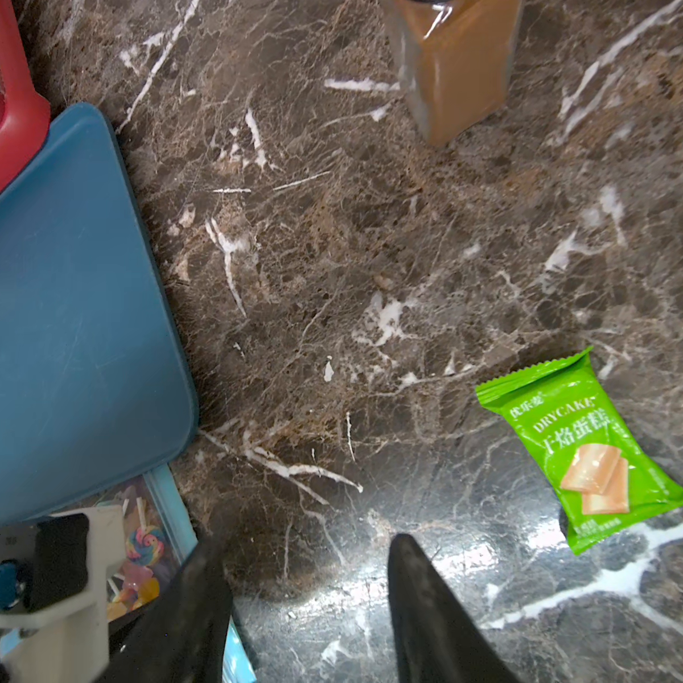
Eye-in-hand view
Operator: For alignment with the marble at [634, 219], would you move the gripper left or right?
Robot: right
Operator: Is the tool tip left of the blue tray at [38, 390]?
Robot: No.
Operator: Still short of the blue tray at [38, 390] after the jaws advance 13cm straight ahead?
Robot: Yes.
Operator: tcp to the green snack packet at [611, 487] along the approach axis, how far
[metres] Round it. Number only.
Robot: 0.06
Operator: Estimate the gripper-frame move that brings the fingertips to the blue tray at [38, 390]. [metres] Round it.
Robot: 0.23 to the left, 0.09 down and 0.21 forward
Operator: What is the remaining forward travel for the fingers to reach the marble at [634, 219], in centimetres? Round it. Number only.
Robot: 12
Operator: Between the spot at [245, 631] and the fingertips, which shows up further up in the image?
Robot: The fingertips.
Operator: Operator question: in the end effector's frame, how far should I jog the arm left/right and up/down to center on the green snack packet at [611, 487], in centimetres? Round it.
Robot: 14 to the right and 4 down
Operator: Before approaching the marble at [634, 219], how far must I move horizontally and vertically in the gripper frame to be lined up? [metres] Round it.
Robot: 0.15 to the right and 0.05 up
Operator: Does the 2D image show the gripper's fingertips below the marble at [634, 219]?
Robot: Yes.
